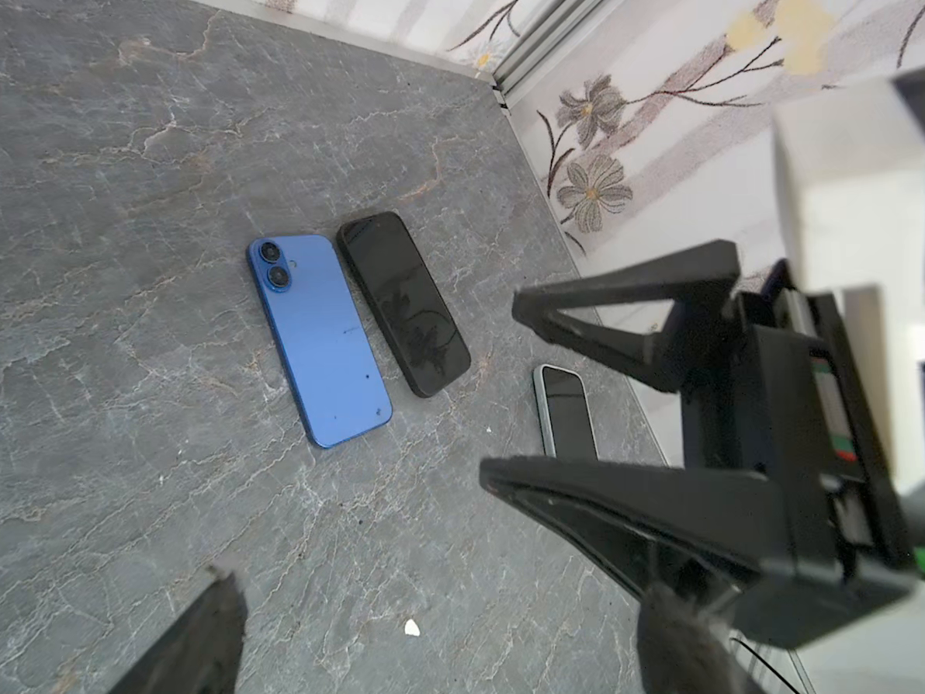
* **the phone located at column 380, row 251 real-world length:** 0.15 metres
* **the phone located at column 380, row 251 distance from viewpoint:** 0.44 metres
